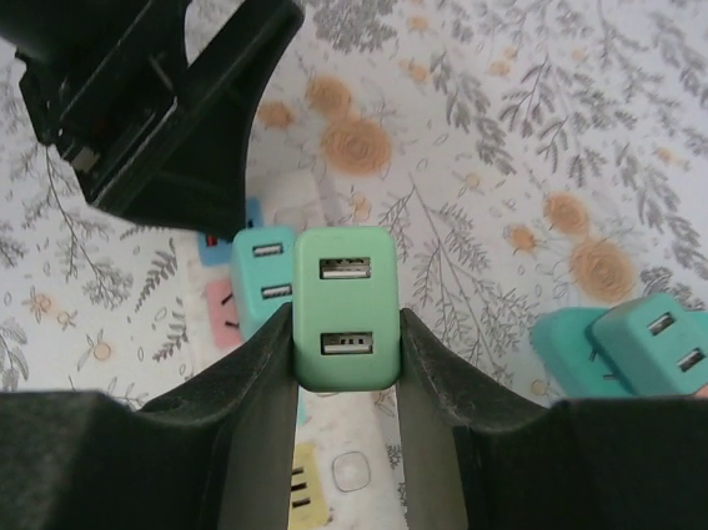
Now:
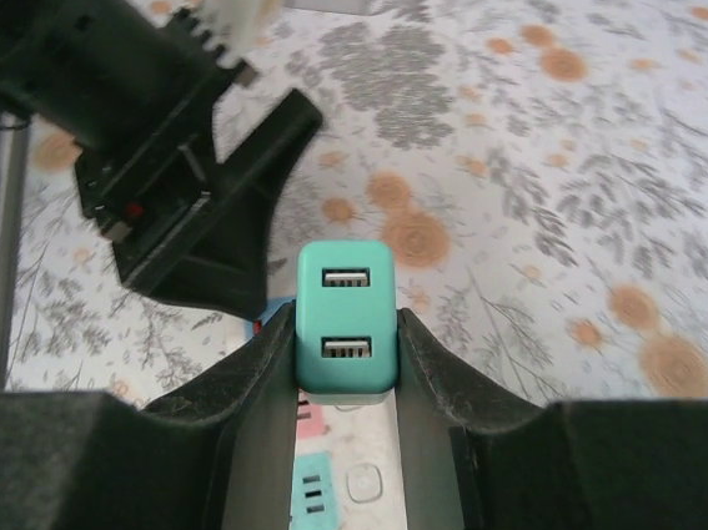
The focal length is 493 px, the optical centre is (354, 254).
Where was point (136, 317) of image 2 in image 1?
[55, 227]
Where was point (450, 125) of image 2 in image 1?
[393, 27]
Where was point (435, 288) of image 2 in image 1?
[376, 195]
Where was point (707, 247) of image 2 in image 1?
[635, 157]
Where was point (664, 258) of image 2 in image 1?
[597, 167]
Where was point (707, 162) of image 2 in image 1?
[640, 75]
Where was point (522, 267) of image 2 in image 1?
[463, 175]
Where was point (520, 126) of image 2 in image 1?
[463, 32]
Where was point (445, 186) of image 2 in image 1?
[387, 91]
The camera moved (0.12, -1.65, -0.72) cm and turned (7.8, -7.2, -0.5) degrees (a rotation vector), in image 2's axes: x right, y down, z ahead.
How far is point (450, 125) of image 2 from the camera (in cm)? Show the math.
In image 1: (393, 27)
Lens distortion: small
Without the rotation = (393, 27) rotated by (-7.8, 7.2, 0.5) degrees = (454, 101)
Parallax in y = 101 - 125 = -24 px
Pixels from centre = 101 - 254 = -153 px
Depth = (focal length · move down - pixels from centre · move ahead) / parallax = (493 · (-1.65) - (-153) · (-0.72)) / (-24) = (-813.45 - 110.16) / (-24) = -923.61 / (-24) = 38.5 cm
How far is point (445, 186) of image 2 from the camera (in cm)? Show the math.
In image 1: (387, 91)
Lens distortion: small
Without the rotation = (387, 91) rotated by (-7.8, 7.2, 0.5) degrees = (449, 161)
Parallax in y = 161 - 186 = -25 px
Pixels from centre = 161 - 254 = -93 px
Depth = (focal length · move down - pixels from centre · move ahead) / parallax = (493 · (-1.65) - (-93) · (-0.72)) / (-25) = (-813.45 - 66.96) / (-25) = -880.41 / (-25) = 35.2 cm
